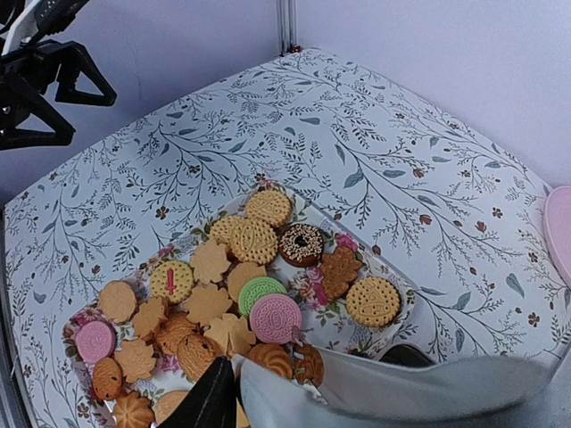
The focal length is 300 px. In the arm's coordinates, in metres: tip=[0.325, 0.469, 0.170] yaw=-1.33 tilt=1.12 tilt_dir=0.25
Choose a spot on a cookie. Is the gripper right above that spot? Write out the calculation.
Cookie: pixel (373, 299)
Going straight down, the gripper lands at: (297, 398)
Gap right in the picture ≈ 0.070 m
Gap up in the picture ≈ 0.081 m
Picture right, in the arm's axes = (cos(yaw), sin(yaw)) = (cos(-1.33), sin(-1.33)) = (0.238, -0.971)
Picture up, in the arm's axes = (-sin(yaw), cos(yaw)) = (0.971, 0.238)
Move = gap right × picture right + gap up × picture up = 0.070 × (0.238, -0.971) + 0.081 × (0.971, 0.238) = (0.095, -0.049) m
New position = tip + move = (0.325, 0.469) + (0.095, -0.049) = (0.420, 0.420) m
Distance to move = √(0.095² + (-0.049)²) = 0.107 m
Lined up (within 0.02 m)? 0.107 ≥ 0.02, so no
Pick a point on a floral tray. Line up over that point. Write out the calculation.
Floral tray: pixel (330, 329)
Going straight down, the gripper lands at: (297, 398)
Gap right in the picture ≈ 0.031 m
Gap up in the picture ≈ 0.059 m
Picture right, in the arm's axes = (cos(yaw), sin(yaw)) = (cos(-1.33), sin(-1.33)) = (0.238, -0.971)
Picture up, in the arm's axes = (-sin(yaw), cos(yaw)) = (0.971, 0.238)
Move = gap right × picture right + gap up × picture up = 0.031 × (0.238, -0.971) + 0.059 × (0.971, 0.238) = (0.065, -0.016) m
New position = tip + move = (0.325, 0.469) + (0.065, -0.016) = (0.390, 0.453) m
Distance to move = √(0.065² + (-0.016)²) = 0.067 m
Lined up before moving (within 0.02 m)? 0.067 ≥ 0.02, so no
